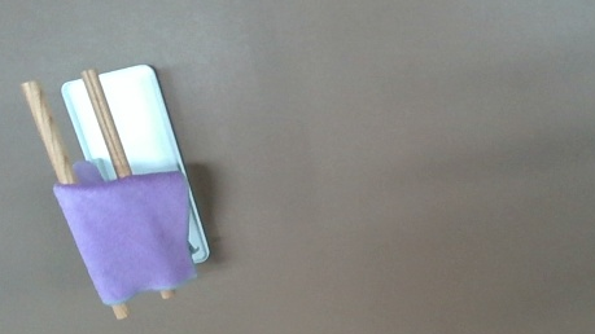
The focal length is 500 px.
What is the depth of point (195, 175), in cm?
59.3
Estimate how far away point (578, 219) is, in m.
0.62
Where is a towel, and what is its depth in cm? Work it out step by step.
Position in the image: (127, 222)
Edge pixels: (75, 239), (188, 209)
Apparent size = √((188 - 75)² + (239 - 209)²) = 117 px
True size ≈ 11.0 cm
Distance from the camera = focal length · true size / apparent size = 500 · 11.0 / 117 = 47.0 cm
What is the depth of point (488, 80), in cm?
57.0
